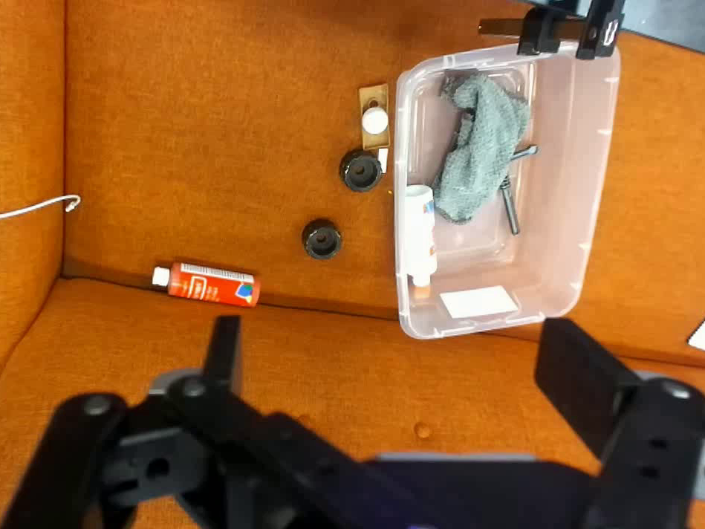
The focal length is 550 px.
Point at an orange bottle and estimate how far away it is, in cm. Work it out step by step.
Position in the image: (200, 283)
Edge pixels: (153, 275), (260, 293)
Apparent span = sqrt((260 - 153)^2 + (293 - 275)^2) = 109 px
Actual span ≈ 17.4 cm
Distance = focal length * actual span / apparent span = 550 * 17.4 / 109 = 87.8 cm
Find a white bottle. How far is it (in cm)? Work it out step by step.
Position in the image: (419, 194)
Edge pixels: (416, 185), (420, 286)
Apparent span = sqrt((420 - 416)^2 + (286 - 185)^2) = 101 px
Actual span ≈ 15.1 cm
Distance = focal length * actual span / apparent span = 550 * 15.1 / 101 = 82.2 cm
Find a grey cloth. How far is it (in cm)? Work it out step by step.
Position in the image: (495, 117)
Edge pixels: (476, 212), (487, 77)
Apparent span = sqrt((487 - 476)^2 + (212 - 77)^2) = 135 px
Actual span ≈ 19.9 cm
Distance = focal length * actual span / apparent span = 550 * 19.9 / 135 = 81.1 cm
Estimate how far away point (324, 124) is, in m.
0.794
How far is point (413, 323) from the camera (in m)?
0.774
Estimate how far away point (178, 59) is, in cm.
73.1
